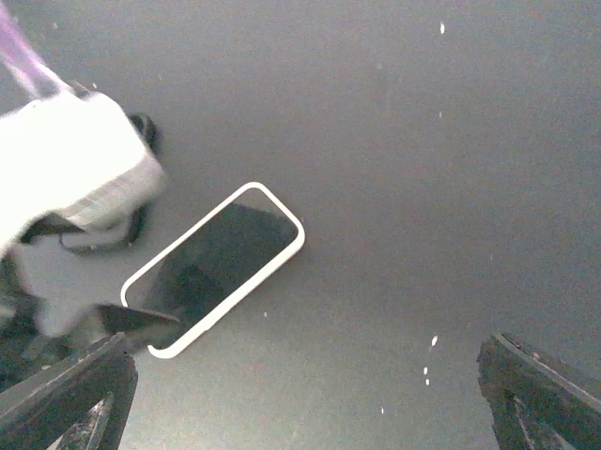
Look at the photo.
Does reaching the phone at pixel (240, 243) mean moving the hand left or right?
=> left
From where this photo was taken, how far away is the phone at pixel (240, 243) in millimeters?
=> 310 mm
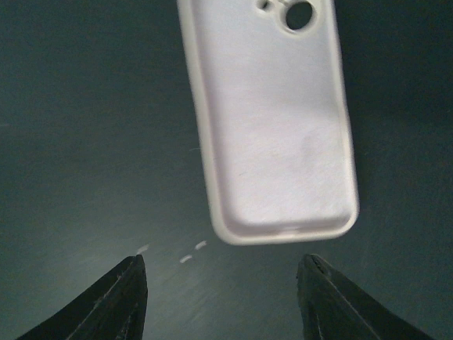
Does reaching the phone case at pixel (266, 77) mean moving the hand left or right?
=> right
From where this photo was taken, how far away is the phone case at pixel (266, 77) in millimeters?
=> 168 mm
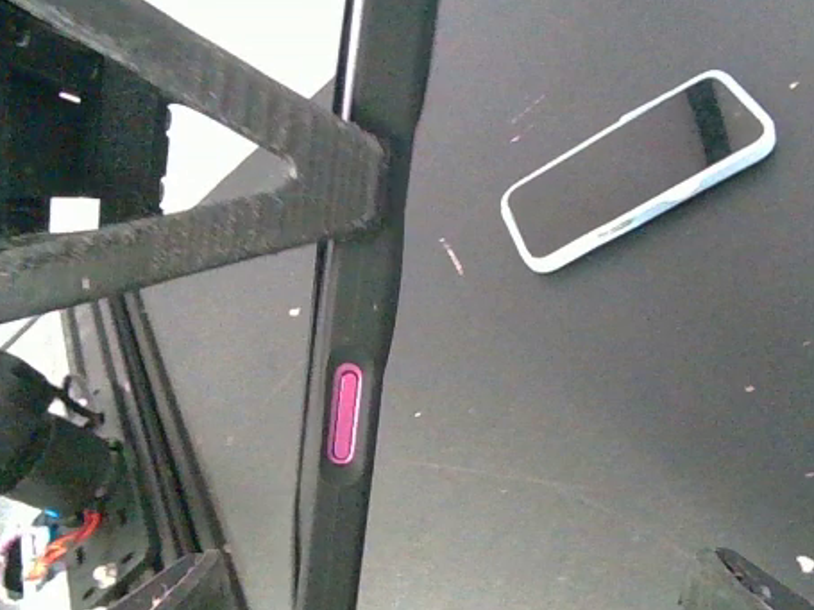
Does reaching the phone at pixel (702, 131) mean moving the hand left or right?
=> right
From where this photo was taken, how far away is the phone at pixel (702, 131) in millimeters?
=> 395 mm
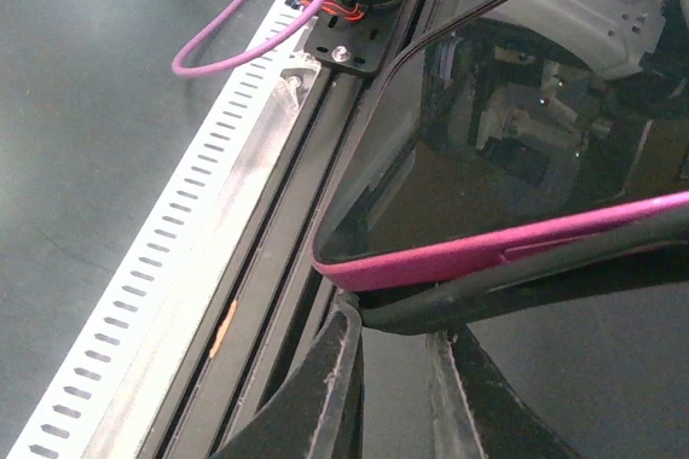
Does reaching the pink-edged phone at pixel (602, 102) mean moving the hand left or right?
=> right
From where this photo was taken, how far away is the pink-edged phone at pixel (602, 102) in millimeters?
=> 89 mm
